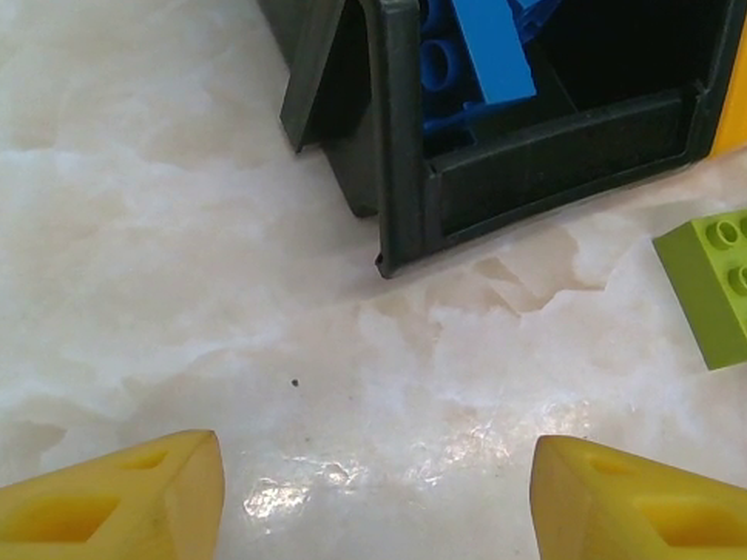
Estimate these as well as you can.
(1) If I add a logo on one half, which half makes it overlap the part of the black bin at [553, 161], left or right?
(A) right
(B) left
Solution: A
(2) To set a cup down as far from the black bin at [553, 161] as possible, which side of the image should it go on, left or right?
(A) left
(B) right
Solution: A
